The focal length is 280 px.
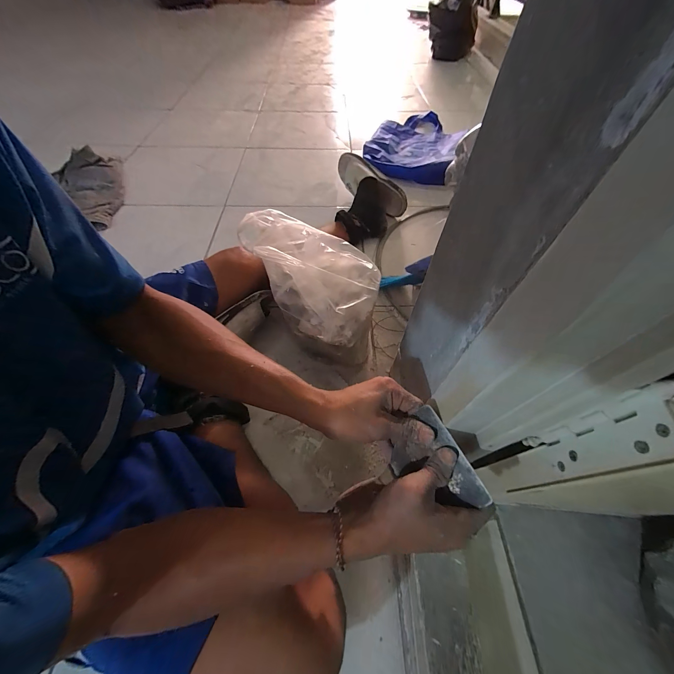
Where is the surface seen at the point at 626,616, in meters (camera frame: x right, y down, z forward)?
(0.378, 0.364, 0.369)

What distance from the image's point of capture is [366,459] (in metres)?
0.454

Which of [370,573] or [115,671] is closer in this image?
[115,671]

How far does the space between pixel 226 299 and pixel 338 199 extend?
1.911ft

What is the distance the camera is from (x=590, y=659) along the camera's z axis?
0.342 metres

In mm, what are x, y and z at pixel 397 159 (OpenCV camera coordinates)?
(235, -688, 1097)

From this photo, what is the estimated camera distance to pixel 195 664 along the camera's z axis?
243 millimetres

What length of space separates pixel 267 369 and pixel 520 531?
44.2cm

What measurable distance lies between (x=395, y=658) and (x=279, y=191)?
1055 millimetres

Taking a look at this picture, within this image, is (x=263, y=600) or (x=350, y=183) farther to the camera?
(x=350, y=183)

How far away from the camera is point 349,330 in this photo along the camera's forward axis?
1.522 feet

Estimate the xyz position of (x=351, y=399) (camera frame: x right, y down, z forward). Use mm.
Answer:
(15, 62, 281)

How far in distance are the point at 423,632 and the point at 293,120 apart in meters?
1.640

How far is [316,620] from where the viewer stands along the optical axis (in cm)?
26.2

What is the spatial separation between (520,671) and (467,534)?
0.261 metres

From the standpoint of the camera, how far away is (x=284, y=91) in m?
1.501

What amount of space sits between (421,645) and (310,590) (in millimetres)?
149

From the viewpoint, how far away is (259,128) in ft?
3.949

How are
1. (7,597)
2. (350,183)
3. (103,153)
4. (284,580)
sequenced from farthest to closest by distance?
(103,153), (350,183), (284,580), (7,597)

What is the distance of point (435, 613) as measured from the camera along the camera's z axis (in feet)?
1.054

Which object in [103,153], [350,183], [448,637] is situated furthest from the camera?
[103,153]

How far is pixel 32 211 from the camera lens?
7.81 inches
